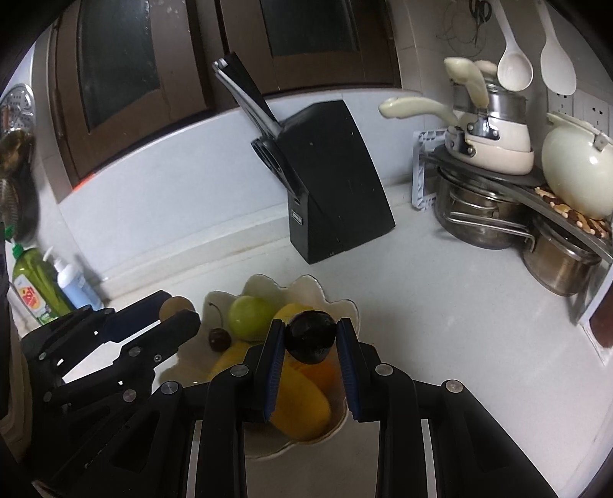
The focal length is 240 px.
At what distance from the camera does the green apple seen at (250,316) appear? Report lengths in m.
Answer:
0.228 m.
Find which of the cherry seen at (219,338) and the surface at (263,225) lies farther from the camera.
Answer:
The surface at (263,225).
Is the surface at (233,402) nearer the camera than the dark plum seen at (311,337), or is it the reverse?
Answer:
The surface at (233,402).
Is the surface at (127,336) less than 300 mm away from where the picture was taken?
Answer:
Yes.
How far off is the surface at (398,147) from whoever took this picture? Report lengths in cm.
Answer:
41.5 cm.
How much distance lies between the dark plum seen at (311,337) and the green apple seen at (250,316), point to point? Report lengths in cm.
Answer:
13.1 cm.
